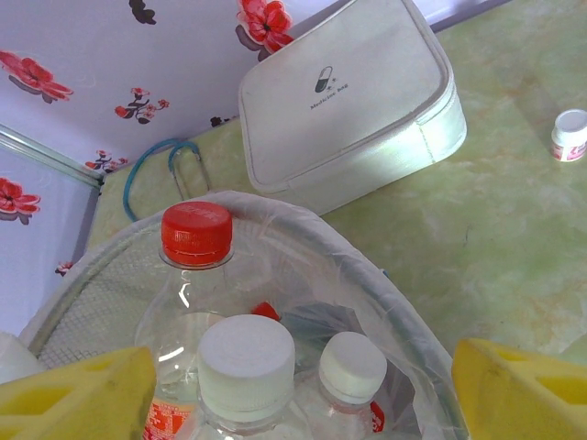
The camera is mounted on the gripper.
**Quick question: if the gripper goes left, does it move toward the small dark capsule sign?**
no

**is the white box at (348, 101) left or right of the small white jar in this picture?**
left

